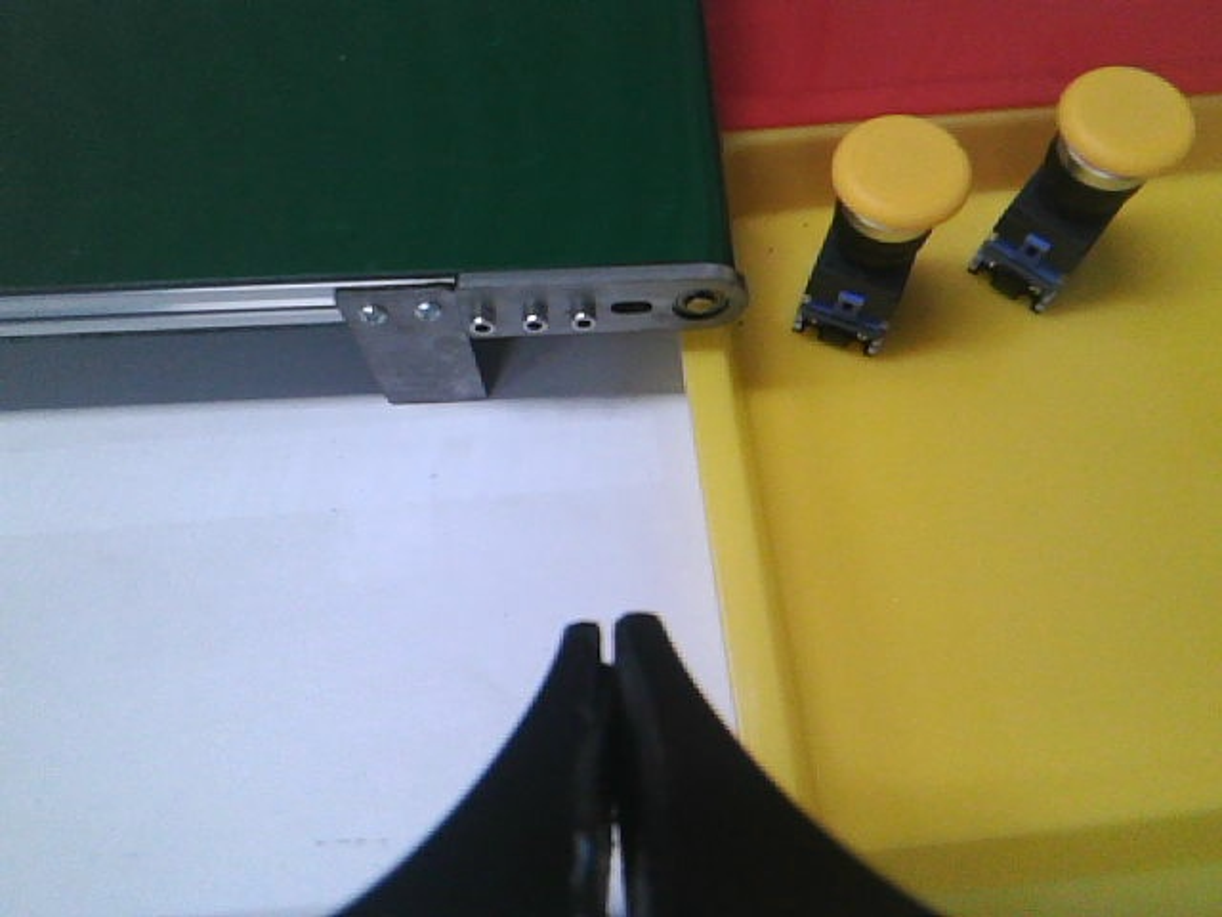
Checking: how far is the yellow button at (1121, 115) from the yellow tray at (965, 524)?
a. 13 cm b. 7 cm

a

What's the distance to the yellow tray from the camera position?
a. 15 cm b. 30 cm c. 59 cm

b

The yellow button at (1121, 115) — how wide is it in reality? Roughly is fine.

4 cm

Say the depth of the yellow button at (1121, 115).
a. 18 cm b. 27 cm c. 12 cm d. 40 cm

b

